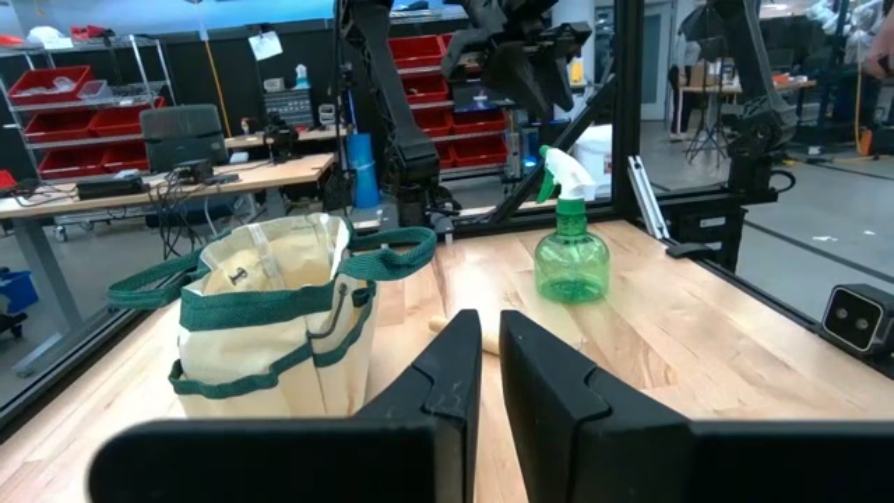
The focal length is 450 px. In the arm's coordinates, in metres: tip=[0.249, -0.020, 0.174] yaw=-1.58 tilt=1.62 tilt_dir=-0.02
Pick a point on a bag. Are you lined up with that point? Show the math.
Bag: at (277, 298)
Spot straight below the gripper: below the picture
Gap right in the picture ≈ -0.112 m
Gap up in the picture ≈ 0.138 m
Picture right, in the arm's axes = (cos(yaw), sin(yaw)) = (cos(-1.58), sin(-1.58)) = (-0.009, -1.000)
Picture up, in the arm's axes = (-sin(yaw), cos(yaw)) = (1.000, -0.009)
Move = gap right · picture right + gap up · picture up = -0.112 · (-0.009, -1.000) + 0.138 · (1.000, -0.009) = (0.139, 0.111) m
Goal = tip + move = (0.249, -0.020) + (0.139, 0.111) = (0.388, 0.091) m
Length of the move = √(0.139² + 0.111²) = 0.178 m
Lined up (within 0.02 m)? 0.178 ≥ 0.02, so no
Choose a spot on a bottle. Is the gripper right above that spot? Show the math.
Bottle: at (573, 250)
Spot straight below the gripper: below the picture
Gap right in the picture ≈ 0.118 m
Gap up in the picture ≈ 0.379 m
Picture right, in the arm's axes = (cos(yaw), sin(yaw)) = (cos(-1.58), sin(-1.58)) = (-0.009, -1.000)
Picture up, in the arm's axes = (-sin(yaw), cos(yaw)) = (1.000, -0.009)
Move = gap right · picture right + gap up · picture up = 0.118 · (-0.009, -1.000) + 0.379 · (1.000, -0.009) = (0.378, -0.121) m
Goal = tip + move = (0.249, -0.020) + (0.378, -0.121) = (0.627, -0.141) m
Length of the move = √(0.378² + (-0.121)²) = 0.397 m
Lined up (within 0.02 m)? 0.397 ≥ 0.02, so no
